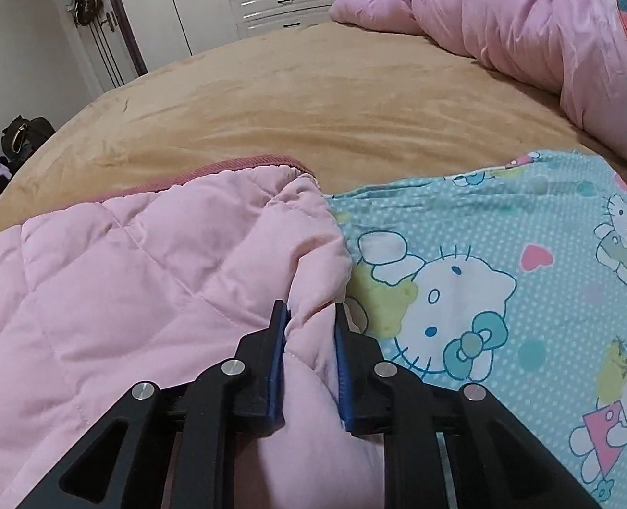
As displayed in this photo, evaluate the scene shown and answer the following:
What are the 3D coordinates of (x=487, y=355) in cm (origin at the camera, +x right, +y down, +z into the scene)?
(9.8, 5.8, 13.9)

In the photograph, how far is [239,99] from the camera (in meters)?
0.458

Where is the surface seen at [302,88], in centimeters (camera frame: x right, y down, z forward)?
(-1.7, -27.8, 44.0)

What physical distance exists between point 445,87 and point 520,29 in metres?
0.177

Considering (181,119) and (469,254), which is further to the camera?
(181,119)

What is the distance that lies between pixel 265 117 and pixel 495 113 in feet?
1.045

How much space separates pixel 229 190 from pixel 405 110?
29.3cm

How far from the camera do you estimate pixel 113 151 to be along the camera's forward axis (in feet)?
1.392

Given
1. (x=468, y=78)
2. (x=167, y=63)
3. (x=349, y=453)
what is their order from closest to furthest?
(x=349, y=453) → (x=468, y=78) → (x=167, y=63)

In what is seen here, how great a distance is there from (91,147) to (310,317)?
0.712 metres

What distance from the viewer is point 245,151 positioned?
31.4cm

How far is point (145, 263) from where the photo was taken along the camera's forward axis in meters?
0.123

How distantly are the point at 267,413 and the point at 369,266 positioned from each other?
5.38 inches

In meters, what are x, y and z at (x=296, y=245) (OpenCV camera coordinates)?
(-0.007, -0.004, 0.118)

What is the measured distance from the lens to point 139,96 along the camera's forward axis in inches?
29.40

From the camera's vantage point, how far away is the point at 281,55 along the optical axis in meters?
0.664

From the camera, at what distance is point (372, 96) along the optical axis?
376 mm

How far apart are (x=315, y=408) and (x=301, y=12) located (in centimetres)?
238.1

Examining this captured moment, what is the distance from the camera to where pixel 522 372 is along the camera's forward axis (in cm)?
12.6

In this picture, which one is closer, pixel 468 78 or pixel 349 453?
pixel 349 453

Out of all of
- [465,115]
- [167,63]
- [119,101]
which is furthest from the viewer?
[167,63]

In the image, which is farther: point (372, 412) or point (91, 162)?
point (91, 162)

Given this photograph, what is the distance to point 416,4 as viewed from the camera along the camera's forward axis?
553 mm
